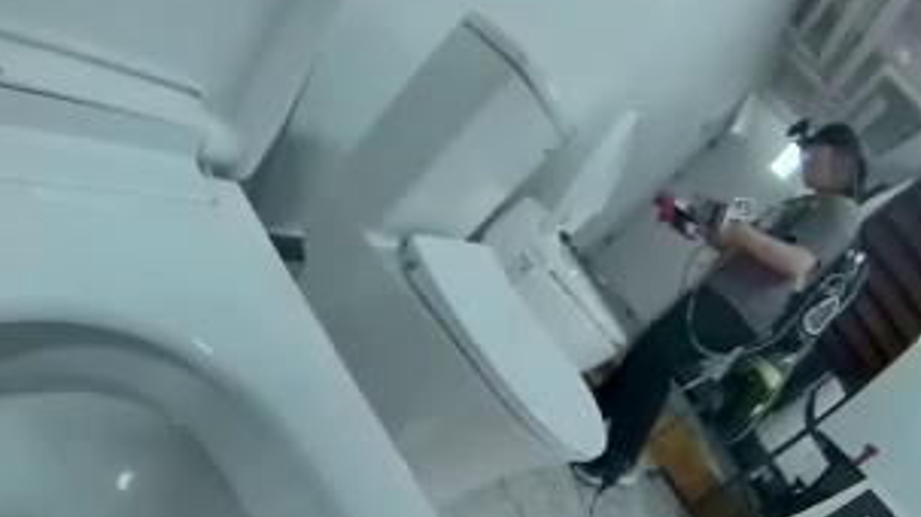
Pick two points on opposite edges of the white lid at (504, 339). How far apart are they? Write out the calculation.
Real size ≈ 42.7 cm
Edges: (428, 237), (592, 456)
Size in the image = sqrt((592 - 428)^2 + (456 - 237)^2) = 274 px
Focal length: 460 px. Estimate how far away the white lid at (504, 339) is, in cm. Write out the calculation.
Distance from the camera = focal length * real size / size in the image = 460 * 42.7 / 274 = 71.7 cm
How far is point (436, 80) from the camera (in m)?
0.61
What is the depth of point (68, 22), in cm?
23.0
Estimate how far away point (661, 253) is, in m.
4.16
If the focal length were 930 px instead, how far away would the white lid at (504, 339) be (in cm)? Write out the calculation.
Distance from the camera = focal length * real size / size in the image = 930 * 42.7 / 274 = 144.9 cm
